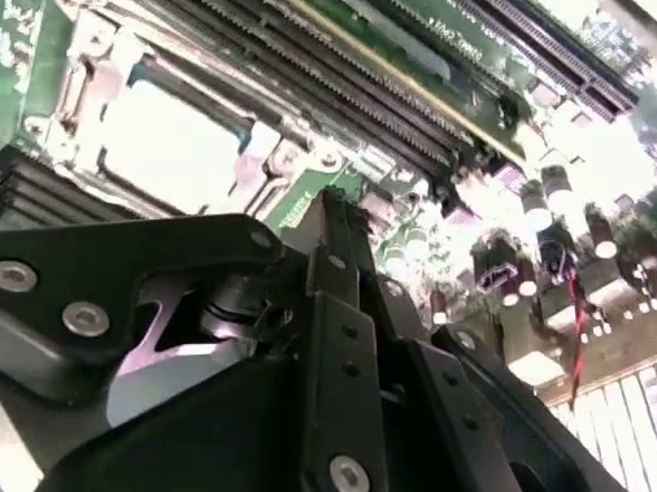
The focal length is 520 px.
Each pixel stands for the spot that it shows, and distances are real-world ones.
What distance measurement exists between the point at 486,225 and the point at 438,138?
0.142 ft

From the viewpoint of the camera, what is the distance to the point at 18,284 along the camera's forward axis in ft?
0.225

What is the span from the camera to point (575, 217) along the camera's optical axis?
0.179 m

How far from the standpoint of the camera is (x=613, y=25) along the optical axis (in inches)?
5.39

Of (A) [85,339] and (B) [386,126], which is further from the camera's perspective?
(B) [386,126]

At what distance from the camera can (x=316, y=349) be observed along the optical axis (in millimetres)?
82

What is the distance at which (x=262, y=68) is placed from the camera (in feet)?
0.504

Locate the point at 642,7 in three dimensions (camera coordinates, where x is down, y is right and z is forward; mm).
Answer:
(-31, 41, 71)

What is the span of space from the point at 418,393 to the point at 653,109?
0.117 meters

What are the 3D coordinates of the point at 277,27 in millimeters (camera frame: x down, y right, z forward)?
(-61, -14, 145)

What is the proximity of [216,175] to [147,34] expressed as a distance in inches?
1.97

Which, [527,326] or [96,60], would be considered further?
[527,326]

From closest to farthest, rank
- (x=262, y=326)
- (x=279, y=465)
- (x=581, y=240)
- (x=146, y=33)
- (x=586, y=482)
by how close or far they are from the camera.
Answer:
(x=279, y=465)
(x=586, y=482)
(x=262, y=326)
(x=146, y=33)
(x=581, y=240)

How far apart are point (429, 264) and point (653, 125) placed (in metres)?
0.084

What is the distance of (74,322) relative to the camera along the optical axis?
6.8cm

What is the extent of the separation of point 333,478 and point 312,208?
4.00 inches

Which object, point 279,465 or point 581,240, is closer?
point 279,465

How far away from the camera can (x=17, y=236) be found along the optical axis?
7.6 cm

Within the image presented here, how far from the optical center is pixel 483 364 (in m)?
0.114

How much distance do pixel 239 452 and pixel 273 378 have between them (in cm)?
1.6

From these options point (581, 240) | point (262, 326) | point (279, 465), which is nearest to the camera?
point (279, 465)

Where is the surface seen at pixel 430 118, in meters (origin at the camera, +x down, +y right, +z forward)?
(-0.039, 0.031, 0.160)

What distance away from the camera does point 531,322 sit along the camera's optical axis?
0.649 ft
